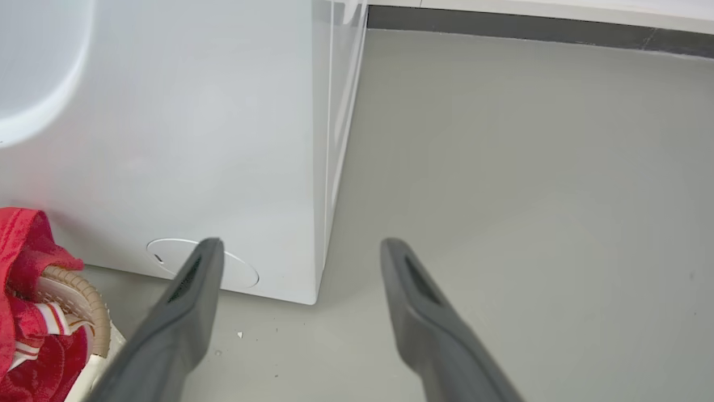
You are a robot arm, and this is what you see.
Tell me how far into the scene the dark skirting at pixel [547, 25] sits, measured from the camera. Tell me briefly.
Measured from the camera, the dark skirting at pixel [547, 25] is 759 mm away.
Tell me how far into the scene the surface at [545, 31] sits, measured from the camera. Tell me briefly.
Measured from the camera, the surface at [545, 31] is 768 mm away.
Tell me how far into the scene the surface at [539, 32] sits, measured from the camera. Tell me briefly.
Measured from the camera, the surface at [539, 32] is 771 mm away.
